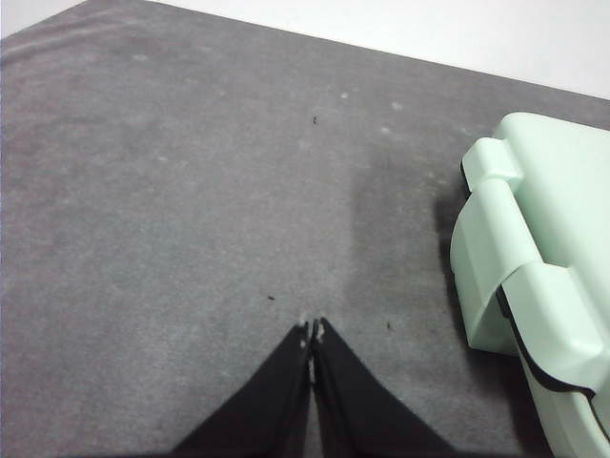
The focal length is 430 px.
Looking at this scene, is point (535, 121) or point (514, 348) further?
point (535, 121)

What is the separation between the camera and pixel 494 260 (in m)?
0.23

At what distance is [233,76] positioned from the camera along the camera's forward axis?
19.59 inches

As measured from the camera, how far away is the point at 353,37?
64.9cm

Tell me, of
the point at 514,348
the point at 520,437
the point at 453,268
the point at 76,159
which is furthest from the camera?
the point at 76,159

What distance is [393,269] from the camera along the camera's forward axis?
0.982ft

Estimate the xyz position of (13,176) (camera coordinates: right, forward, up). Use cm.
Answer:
(-20.9, 30.5, 3.7)

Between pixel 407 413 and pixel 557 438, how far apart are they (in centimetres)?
15.7

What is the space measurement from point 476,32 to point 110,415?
657mm

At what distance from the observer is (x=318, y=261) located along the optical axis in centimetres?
29.3

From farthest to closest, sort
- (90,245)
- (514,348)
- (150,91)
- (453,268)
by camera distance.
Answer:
(150,91)
(453,268)
(90,245)
(514,348)

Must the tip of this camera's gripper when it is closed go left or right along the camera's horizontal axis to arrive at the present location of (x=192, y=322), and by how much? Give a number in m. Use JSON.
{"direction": "left", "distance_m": 0.067}

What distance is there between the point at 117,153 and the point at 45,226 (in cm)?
9.4

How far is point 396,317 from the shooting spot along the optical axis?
26.7cm

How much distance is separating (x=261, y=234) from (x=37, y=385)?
0.15 metres

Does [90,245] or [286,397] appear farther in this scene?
[90,245]

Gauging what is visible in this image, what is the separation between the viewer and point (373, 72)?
0.59 metres

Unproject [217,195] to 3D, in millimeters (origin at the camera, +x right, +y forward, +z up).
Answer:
(-72, 329, 26)

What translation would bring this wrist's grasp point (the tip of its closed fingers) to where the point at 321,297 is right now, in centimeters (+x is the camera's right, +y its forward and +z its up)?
(0.5, 14.6, -1.3)

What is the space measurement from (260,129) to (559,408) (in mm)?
327

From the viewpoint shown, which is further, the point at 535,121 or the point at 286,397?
the point at 535,121

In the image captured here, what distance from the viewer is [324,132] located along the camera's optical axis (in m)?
0.43

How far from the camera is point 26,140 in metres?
0.34

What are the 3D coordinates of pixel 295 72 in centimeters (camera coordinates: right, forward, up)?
(-2.0, 54.0, 19.6)

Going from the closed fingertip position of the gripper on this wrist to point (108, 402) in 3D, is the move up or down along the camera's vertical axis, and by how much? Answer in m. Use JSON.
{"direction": "down", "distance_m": 0.050}

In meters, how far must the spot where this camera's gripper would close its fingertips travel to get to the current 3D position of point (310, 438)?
0.11

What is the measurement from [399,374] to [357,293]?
0.192 feet
